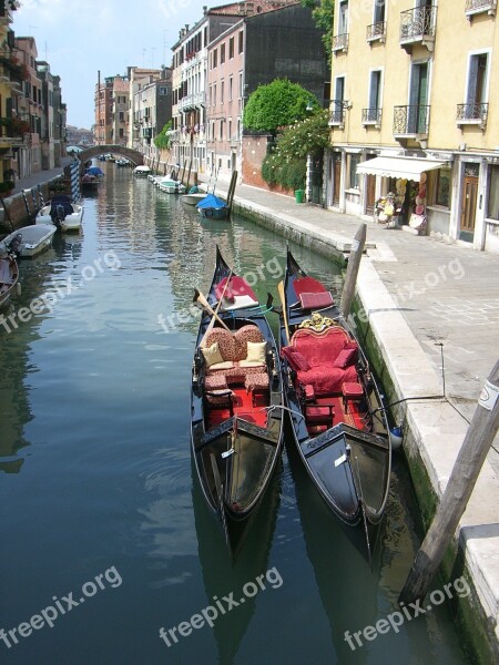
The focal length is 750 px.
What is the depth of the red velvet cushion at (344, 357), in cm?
688.7
